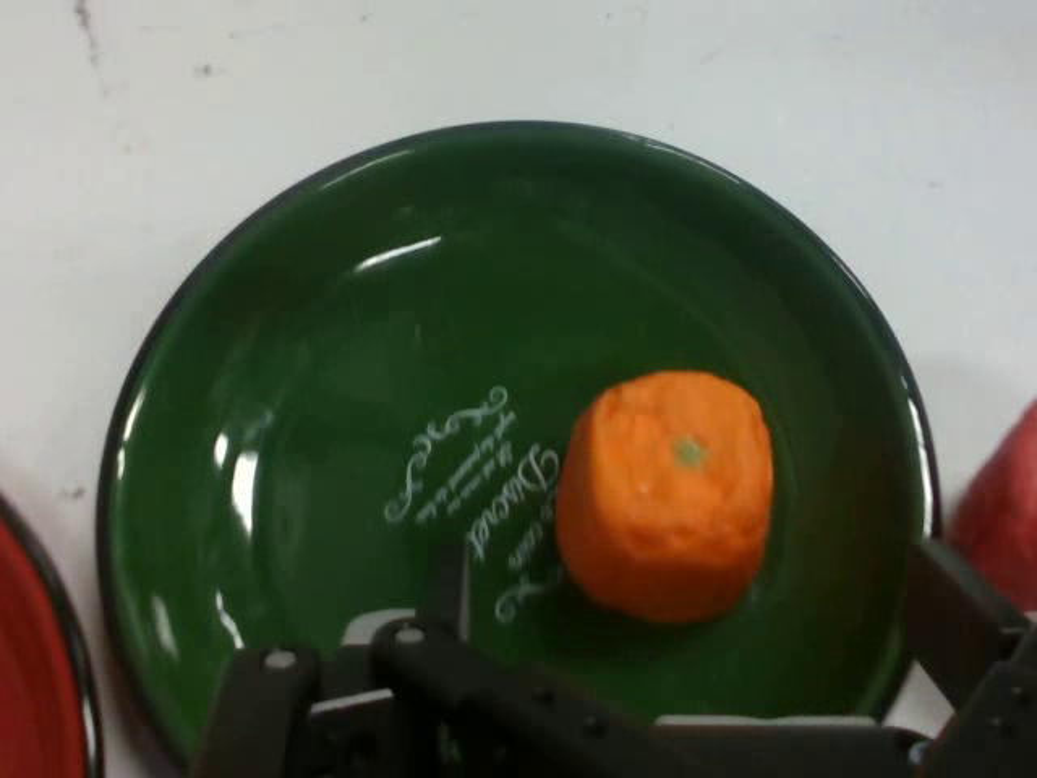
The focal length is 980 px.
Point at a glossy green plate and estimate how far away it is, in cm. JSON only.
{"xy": [323, 406], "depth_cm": 29.7}
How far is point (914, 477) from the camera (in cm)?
25.8
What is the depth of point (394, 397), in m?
0.30
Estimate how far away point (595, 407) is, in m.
0.25
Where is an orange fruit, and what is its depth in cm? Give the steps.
Pixel: (668, 493)
Edge pixels: (665, 371), (665, 623)
Size in pixels = 623 - 371 = 252 px
Real size: about 6.6 cm
Depth = focal length * real size / size in pixels = 980 * 6.6 / 252 = 25.7 cm
